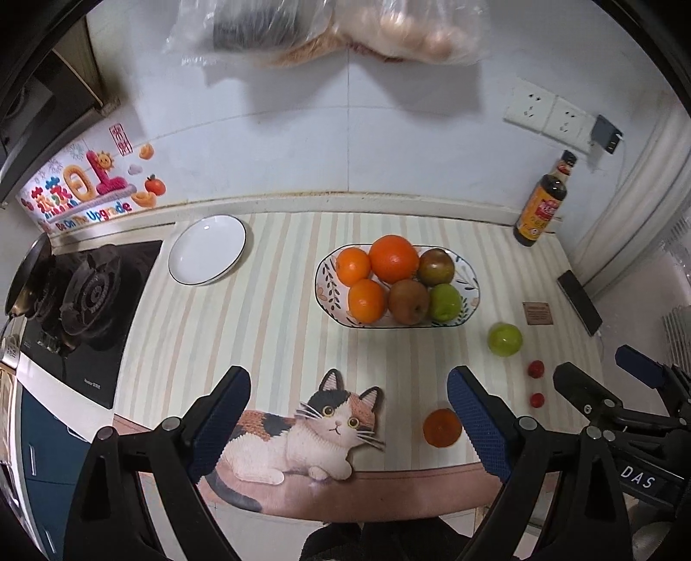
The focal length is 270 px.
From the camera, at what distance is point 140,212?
20.20 inches

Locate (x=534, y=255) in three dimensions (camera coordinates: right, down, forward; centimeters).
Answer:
(42.5, -8.6, 49.3)

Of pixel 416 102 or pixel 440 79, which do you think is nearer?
pixel 440 79

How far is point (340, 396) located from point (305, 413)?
0.06 meters

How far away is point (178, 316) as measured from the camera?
418 millimetres

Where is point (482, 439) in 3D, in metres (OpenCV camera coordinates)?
(0.047, 0.052, 0.074)

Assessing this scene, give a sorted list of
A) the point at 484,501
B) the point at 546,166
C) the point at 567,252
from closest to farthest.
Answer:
1. the point at 484,501
2. the point at 546,166
3. the point at 567,252

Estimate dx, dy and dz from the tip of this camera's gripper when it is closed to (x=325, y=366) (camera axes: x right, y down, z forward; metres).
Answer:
(-0.033, 0.073, 0.252)

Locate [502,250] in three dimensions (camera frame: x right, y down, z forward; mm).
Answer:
(331, -91, 495)

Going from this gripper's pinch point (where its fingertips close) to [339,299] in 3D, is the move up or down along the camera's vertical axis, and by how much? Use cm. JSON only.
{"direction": "up", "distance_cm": 2.5}

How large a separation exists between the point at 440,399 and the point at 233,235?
47.5 cm

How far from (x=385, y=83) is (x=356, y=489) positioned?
1.922 ft

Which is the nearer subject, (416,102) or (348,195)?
(416,102)

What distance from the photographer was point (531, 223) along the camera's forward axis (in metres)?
0.45

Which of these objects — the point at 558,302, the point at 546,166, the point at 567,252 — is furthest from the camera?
the point at 567,252

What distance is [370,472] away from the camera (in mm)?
304

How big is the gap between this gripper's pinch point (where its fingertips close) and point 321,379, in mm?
262

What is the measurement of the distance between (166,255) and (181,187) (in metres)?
0.16

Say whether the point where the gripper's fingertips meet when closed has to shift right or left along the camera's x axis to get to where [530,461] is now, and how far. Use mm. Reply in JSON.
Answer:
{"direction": "right", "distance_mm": 51}

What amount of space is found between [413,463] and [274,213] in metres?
0.53

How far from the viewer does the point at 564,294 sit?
442mm

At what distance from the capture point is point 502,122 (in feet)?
1.08

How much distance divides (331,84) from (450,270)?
34.7 cm

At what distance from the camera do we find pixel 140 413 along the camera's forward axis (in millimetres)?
324

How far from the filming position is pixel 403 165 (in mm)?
444

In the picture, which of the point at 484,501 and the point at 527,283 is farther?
the point at 527,283

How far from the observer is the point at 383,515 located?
0.27m
